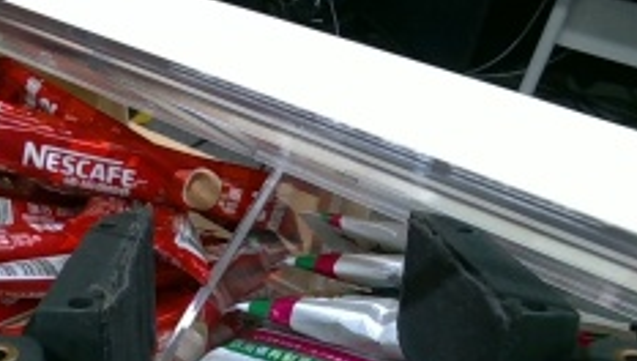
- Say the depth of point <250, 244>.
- About 183 mm.
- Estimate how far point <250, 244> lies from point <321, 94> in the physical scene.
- About 51 mm.
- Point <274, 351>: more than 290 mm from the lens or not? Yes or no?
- No.
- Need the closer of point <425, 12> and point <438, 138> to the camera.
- Point <438, 138>.
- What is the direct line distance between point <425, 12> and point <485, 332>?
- About 1742 mm.
